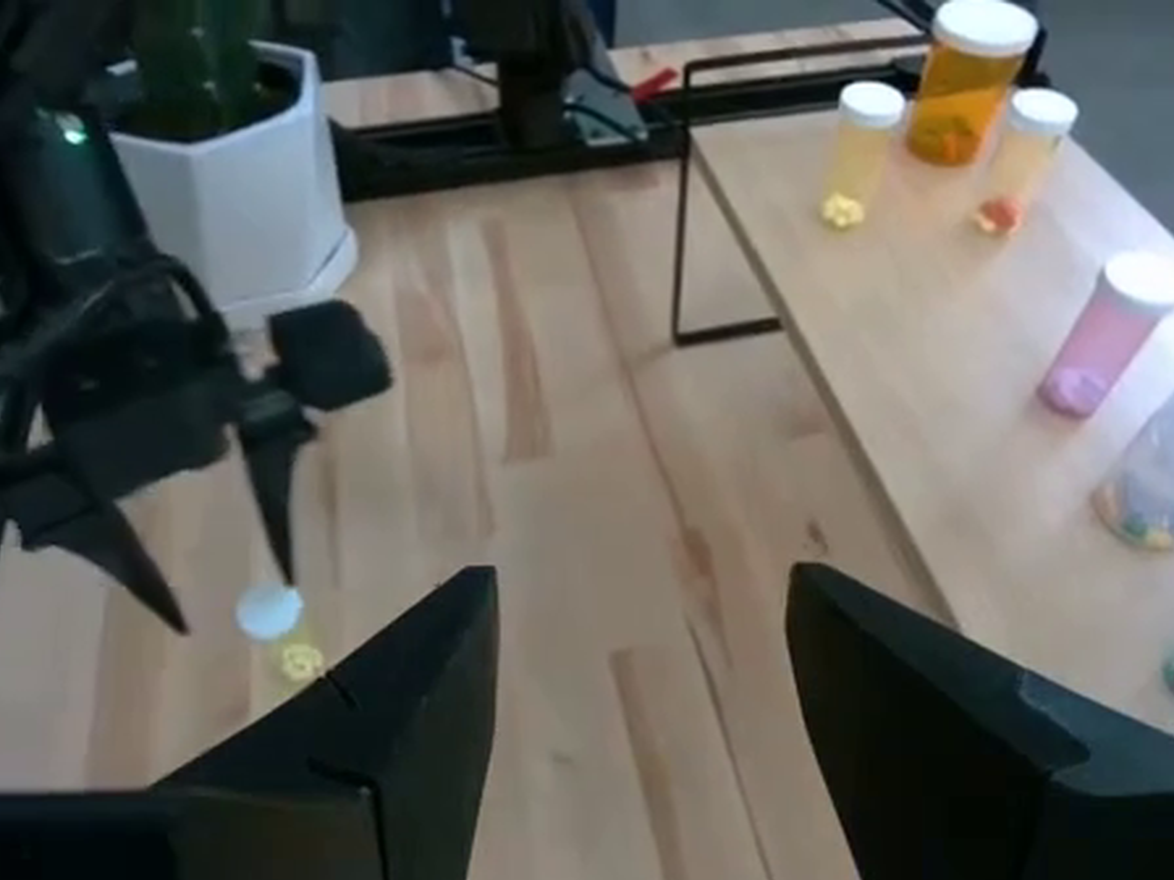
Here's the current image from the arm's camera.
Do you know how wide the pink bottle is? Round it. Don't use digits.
One inch
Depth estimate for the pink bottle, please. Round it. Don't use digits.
Eleven inches
